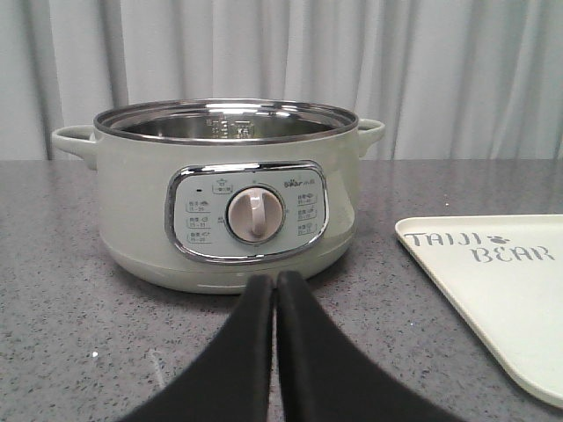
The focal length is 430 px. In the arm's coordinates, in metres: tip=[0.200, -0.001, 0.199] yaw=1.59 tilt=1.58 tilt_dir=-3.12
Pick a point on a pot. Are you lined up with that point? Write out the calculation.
Pot: pixel (222, 191)
Where the gripper would land if it went straight down: below the image
Offset right in the image: about -0.031 m
Offset up in the image: about 0.180 m
Image right, in the arm's axes = (cos(yaw), sin(yaw)) = (cos(1.59), sin(1.59)) = (-0.019, 1.000)
Image up, in the arm's axes = (-sin(yaw), cos(yaw)) = (-1.000, -0.019)
Move = offset right * image right + offset up * image up = -0.031 * (-0.019, 1.000) + 0.180 * (-1.000, -0.019) = (-0.179, -0.034) m
New position = tip + move = (0.200, -0.001) + (-0.179, -0.034) = (0.021, -0.035) m
Distance to move = sqrt((-0.179)^2 + (-0.034)^2) = 0.182 m
Lined up (within 0.02 m)? 0.182 >= 0.02, so no
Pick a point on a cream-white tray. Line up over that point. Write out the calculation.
Cream-white tray: pixel (495, 265)
Where the gripper would land if it went straight down: below the image
Offset right in the image: about 0.215 m
Offset up in the image: about 0.250 m
Image right, in the arm's axes = (cos(yaw), sin(yaw)) = (cos(1.59), sin(1.59)) = (-0.019, 1.000)
Image up, in the arm's axes = (-sin(yaw), cos(yaw)) = (-1.000, -0.019)
Move = offset right * image right + offset up * image up = 0.215 * (-0.019, 1.000) + 0.250 * (-1.000, -0.019) = (-0.254, 0.210) m
New position = tip + move = (0.200, -0.001) + (-0.254, 0.210) = (-0.054, 0.209) m
Distance to move = sqrt((-0.254)^2 + 0.210^2) = 0.330 m
Lined up before moving (within 0.02 m)? 0.330 >= 0.02, so no
